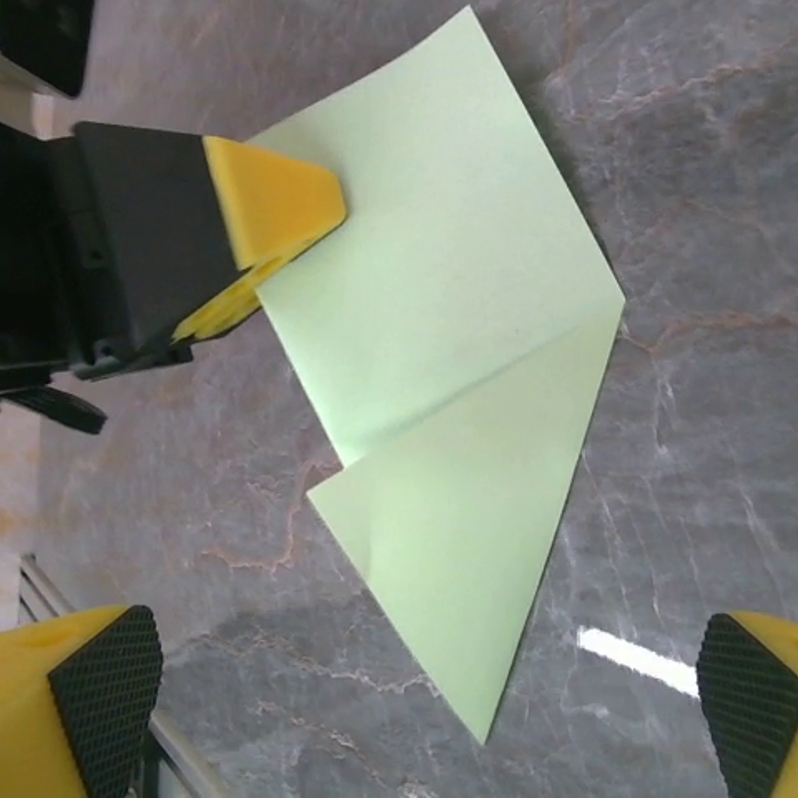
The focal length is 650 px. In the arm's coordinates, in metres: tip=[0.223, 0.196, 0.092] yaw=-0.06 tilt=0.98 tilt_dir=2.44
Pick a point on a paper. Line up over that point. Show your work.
Paper: at (456, 399)
Spot straight below the gripper: (696, 566)
Offset right in the picture ~ -0.063 m
Offset up in the picture ~ 0.039 m
Picture right, in the arm's axes = (cos(yaw), sin(yaw)) = (cos(-0.06), sin(-0.06)) = (0.998, -0.060)
Picture up, in the arm's axes = (-sin(yaw), cos(yaw)) = (0.060, 0.998)
Move = offset right * picture right + offset up * picture up = -0.063 * (0.998, -0.060) + 0.039 * (0.060, 0.998) = (-0.061, 0.043) m
Target = tip + move = (0.223, 0.196) + (-0.061, 0.043) = (0.162, 0.239) m
Length of the move = sqrt((-0.061)**2 + 0.043**2) = 0.075 m
Lined up before the move (within 0.02 m)? 0.075 >= 0.02, so no
